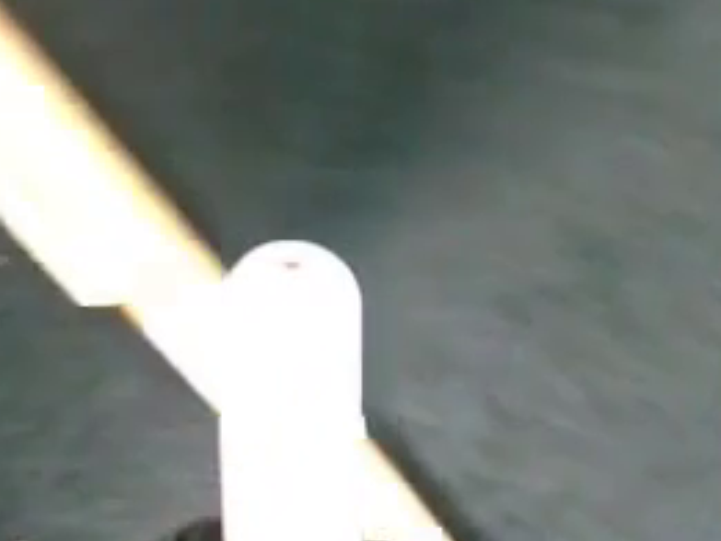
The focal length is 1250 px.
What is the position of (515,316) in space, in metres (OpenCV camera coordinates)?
(0.021, 0.006, 0.171)

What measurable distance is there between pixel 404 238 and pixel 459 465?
33 mm

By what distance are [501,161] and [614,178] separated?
16 millimetres

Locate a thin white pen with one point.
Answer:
[294, 423]

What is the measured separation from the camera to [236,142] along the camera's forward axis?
0.541ft

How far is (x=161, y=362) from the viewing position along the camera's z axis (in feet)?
0.559

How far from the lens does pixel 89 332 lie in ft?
0.555

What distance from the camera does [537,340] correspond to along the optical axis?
0.172m

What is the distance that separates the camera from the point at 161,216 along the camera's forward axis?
166mm

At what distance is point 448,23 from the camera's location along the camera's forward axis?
164mm

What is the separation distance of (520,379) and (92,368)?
0.194 ft

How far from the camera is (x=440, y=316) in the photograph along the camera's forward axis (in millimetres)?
170

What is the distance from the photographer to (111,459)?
0.565 ft

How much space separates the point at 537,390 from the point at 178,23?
69 millimetres

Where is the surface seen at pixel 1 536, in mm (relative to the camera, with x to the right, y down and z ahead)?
(-51, 38, 174)
